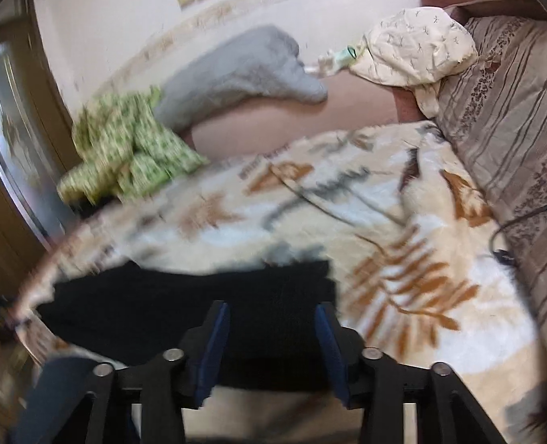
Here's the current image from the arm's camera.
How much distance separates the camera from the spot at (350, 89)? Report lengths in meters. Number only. 0.565
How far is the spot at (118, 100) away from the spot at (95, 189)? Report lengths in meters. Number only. 0.322
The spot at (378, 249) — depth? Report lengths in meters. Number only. 0.250
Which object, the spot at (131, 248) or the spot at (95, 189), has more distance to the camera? spot at (95, 189)
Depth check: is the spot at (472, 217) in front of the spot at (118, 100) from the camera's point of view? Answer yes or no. yes
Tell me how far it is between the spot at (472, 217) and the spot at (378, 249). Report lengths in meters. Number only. 0.139
